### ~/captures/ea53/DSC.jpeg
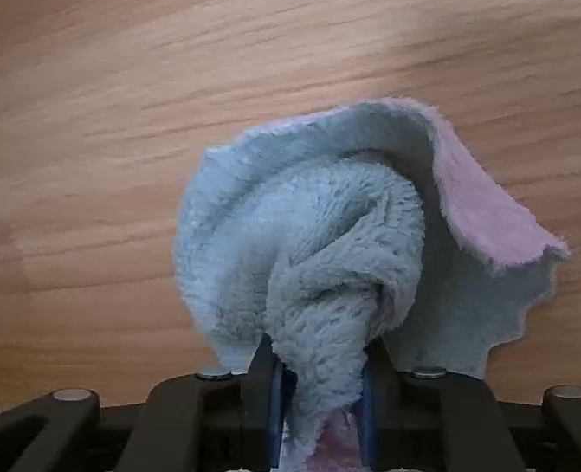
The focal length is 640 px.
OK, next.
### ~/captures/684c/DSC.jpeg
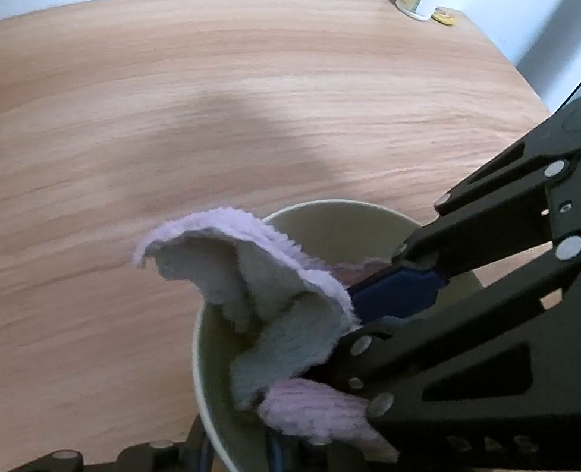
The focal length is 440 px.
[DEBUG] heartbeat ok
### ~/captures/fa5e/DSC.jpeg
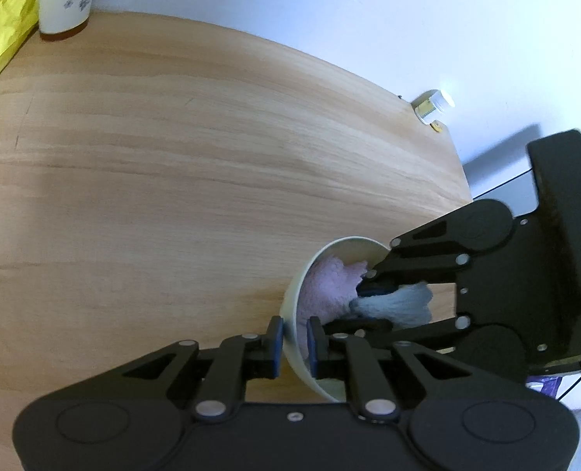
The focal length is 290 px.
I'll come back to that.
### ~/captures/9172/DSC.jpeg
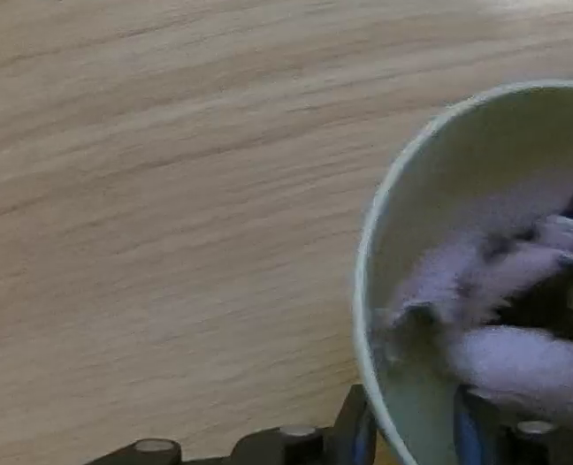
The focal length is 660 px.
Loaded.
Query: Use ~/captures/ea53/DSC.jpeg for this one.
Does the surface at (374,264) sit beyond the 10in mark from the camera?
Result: no
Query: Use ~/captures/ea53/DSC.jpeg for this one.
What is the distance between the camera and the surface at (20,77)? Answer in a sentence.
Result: The surface at (20,77) lies at roughly 11.5in from the camera.
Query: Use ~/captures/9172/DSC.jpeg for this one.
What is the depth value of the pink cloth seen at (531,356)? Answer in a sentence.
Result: The z-distance from the camera to the pink cloth seen at (531,356) is 4.7in.
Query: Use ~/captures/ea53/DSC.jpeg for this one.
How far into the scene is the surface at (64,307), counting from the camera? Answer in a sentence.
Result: The image puts the surface at (64,307) at a depth of 9.2in.
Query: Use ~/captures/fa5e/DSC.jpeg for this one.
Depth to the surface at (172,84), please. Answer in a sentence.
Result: The range from the camera to the surface at (172,84) is 9.2in.
